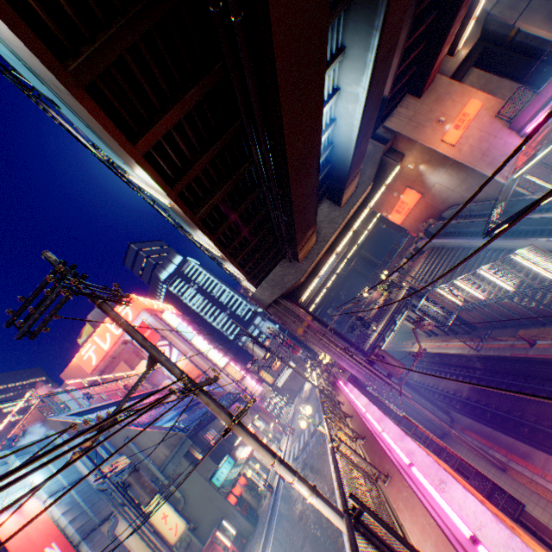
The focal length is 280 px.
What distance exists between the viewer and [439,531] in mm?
3734

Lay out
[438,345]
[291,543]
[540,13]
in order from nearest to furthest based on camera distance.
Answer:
[291,543]
[438,345]
[540,13]

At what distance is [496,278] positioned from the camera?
584 inches

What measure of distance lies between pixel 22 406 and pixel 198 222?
7522cm

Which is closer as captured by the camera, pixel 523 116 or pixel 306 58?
pixel 306 58

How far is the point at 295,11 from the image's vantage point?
5602 mm

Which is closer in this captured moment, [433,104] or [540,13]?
[433,104]

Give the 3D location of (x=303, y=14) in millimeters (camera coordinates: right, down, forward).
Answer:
(574, -5528, 5828)

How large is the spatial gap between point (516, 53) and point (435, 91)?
31.7 ft

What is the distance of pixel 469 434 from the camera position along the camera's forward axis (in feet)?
50.5

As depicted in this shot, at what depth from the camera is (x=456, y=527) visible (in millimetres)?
4375

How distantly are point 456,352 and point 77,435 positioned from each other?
2654 cm

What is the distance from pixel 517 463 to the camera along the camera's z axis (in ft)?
38.6

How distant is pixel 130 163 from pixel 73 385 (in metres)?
47.6

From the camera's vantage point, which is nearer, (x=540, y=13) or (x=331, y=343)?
(x=331, y=343)

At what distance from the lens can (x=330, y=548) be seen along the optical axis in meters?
8.50

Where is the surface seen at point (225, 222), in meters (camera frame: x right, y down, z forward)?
(-2.08, -2.18, 11.37)

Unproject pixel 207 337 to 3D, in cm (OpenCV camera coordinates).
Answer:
(-1393, 1253, 5606)

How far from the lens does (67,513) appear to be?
12.8 m

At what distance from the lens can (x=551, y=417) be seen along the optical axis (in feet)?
43.3

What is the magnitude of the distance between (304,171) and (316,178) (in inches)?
73.8

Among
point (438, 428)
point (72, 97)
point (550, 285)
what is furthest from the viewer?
point (438, 428)

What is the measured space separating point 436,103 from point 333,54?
16.4 m
